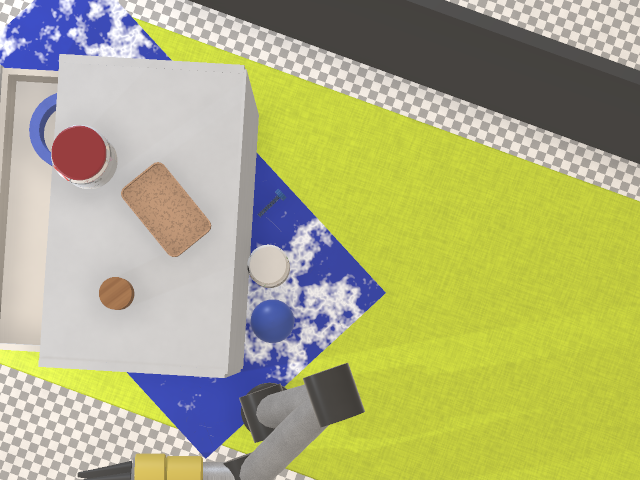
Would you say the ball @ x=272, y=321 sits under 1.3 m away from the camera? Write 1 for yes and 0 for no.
0
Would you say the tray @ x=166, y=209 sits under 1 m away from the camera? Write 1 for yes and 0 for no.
0
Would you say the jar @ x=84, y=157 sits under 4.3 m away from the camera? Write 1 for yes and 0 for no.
1
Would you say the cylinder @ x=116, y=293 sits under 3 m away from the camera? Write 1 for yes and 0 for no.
1
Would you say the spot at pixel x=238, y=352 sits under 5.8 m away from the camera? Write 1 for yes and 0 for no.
1
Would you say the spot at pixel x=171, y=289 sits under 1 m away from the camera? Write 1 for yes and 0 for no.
0
